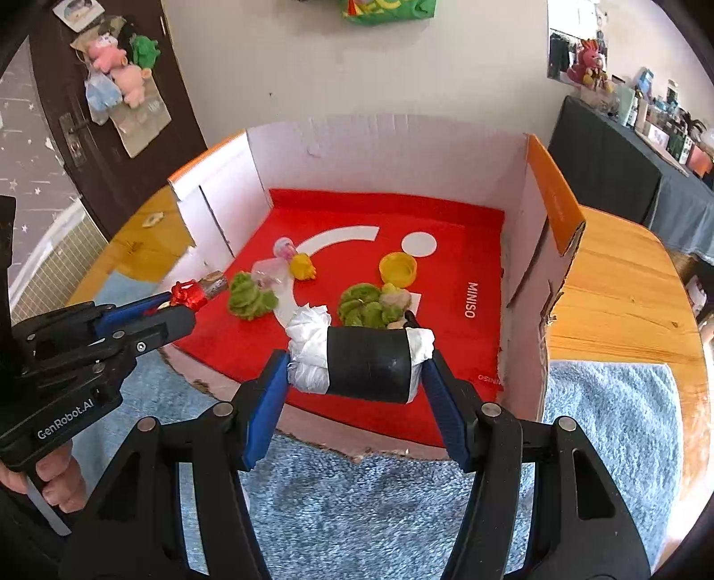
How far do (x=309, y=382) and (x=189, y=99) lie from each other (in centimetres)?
172.2

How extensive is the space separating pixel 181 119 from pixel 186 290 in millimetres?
1569

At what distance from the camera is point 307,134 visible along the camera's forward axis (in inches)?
9.36

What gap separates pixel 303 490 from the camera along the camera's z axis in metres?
0.130

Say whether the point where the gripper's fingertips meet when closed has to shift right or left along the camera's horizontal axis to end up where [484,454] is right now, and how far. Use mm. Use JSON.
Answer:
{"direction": "right", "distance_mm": 35}

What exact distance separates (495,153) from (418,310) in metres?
0.144

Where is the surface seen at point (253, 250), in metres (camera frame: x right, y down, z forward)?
(-0.107, -0.035, 0.276)

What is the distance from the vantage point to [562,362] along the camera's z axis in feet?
0.504

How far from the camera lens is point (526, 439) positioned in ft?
0.203

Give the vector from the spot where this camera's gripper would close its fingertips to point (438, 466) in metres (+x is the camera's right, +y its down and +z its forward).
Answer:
(0.048, 0.070, 0.001)

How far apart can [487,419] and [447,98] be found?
3.942 feet

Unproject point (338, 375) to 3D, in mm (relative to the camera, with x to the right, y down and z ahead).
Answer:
(-7, 36, 106)

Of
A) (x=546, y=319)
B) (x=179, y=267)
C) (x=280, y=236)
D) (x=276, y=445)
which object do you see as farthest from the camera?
(x=280, y=236)

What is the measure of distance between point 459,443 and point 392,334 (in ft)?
0.180

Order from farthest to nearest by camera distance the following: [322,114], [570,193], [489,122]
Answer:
[322,114] → [489,122] → [570,193]

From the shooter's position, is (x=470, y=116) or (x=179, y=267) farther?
(x=470, y=116)

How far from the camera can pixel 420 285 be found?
21.6cm

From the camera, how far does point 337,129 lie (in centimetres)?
22.7

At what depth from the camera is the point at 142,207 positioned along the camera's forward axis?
45.6 centimetres

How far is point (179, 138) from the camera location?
1122 millimetres

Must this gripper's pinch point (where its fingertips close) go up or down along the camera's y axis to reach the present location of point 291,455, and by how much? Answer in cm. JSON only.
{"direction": "down", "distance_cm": 7.1}

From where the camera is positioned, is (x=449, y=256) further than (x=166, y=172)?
No

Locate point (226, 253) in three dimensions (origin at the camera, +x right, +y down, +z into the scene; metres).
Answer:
(-0.137, -0.033, 0.270)

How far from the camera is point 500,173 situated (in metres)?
0.196

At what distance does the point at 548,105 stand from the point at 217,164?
1.247 metres

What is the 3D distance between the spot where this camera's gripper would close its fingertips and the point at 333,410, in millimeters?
51

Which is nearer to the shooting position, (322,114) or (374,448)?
(374,448)
